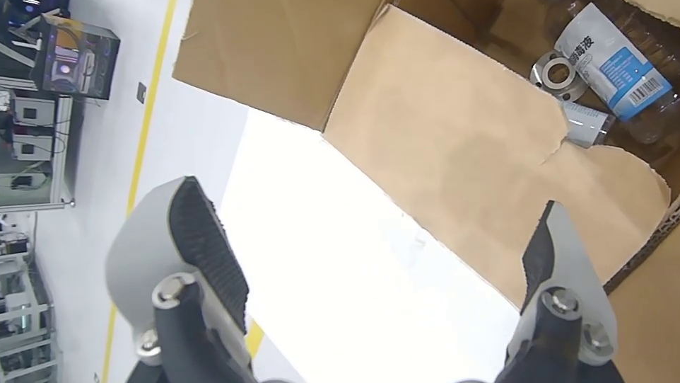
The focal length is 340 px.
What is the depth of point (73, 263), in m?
2.960
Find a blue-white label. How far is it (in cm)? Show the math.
Location: (601, 53)
Edges: (571, 22), (648, 105)
Span in pixels = √((648 − 571)² + (105 − 22)²) = 113 px
True span ≈ 9.2 cm
Distance = focal length × true span / span in pixels = 340 × 9.2 / 113 = 27.7 cm
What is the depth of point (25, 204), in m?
2.600
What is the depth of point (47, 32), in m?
1.983
